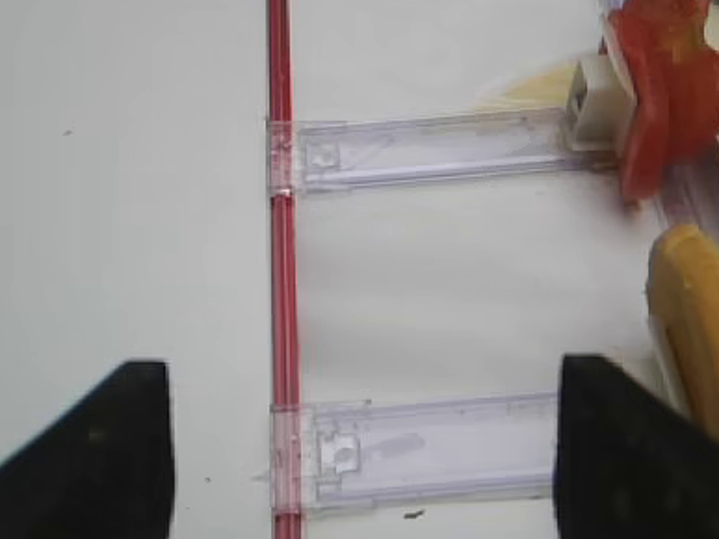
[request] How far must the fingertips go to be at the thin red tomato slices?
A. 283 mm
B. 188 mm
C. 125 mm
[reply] A
